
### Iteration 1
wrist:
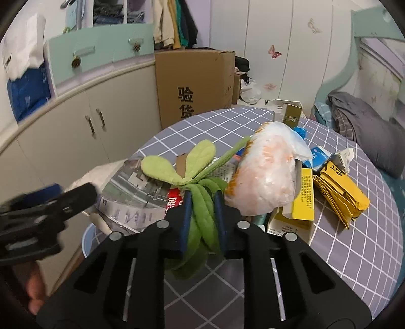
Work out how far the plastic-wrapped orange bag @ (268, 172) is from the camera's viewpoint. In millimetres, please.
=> approx. 103 millimeters

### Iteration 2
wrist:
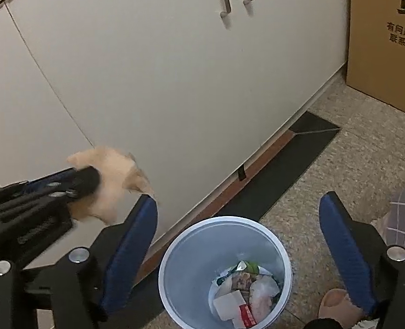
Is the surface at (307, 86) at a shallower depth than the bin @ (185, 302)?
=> no
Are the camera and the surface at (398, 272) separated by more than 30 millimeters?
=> yes
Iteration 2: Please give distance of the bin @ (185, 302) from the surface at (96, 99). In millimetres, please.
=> approx. 447 millimeters
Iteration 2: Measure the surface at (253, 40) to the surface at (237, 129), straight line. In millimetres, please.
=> approx. 237 millimeters
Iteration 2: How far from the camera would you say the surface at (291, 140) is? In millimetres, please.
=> approx. 955 millimeters
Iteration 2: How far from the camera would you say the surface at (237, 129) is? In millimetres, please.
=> approx. 750 millimeters
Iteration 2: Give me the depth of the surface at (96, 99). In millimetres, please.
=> approx. 454 millimeters
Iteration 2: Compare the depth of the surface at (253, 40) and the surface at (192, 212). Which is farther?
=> the surface at (192, 212)
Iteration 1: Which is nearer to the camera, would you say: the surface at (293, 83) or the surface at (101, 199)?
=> the surface at (101, 199)
